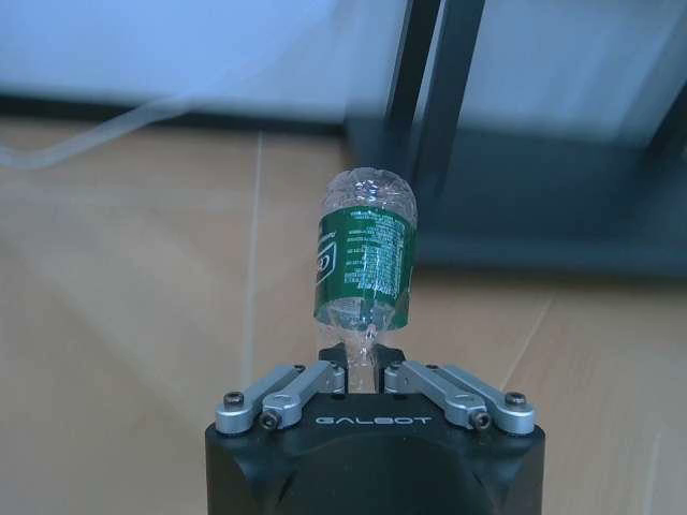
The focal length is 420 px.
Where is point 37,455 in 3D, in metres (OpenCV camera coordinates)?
(-0.231, 0.149, 0.319)

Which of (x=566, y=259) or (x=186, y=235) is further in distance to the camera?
(x=186, y=235)

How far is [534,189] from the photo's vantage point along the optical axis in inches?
24.47

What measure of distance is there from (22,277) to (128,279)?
0.112 metres

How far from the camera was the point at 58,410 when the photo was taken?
13.69 inches

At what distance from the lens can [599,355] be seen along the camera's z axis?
0.486 metres

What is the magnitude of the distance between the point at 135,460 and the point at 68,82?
26.95 inches

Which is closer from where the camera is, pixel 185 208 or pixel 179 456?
pixel 179 456

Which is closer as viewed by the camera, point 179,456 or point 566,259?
point 179,456

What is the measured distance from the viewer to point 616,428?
40.9 centimetres

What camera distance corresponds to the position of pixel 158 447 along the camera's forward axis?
0.337 metres

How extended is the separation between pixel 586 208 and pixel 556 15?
388 mm

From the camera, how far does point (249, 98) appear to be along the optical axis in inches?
30.44

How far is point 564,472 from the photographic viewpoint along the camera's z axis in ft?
1.196

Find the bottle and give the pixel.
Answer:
[365, 259]

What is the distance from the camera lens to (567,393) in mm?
435

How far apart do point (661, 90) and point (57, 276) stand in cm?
108.1

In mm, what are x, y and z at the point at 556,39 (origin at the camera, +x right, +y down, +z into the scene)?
(399, -408, 759)
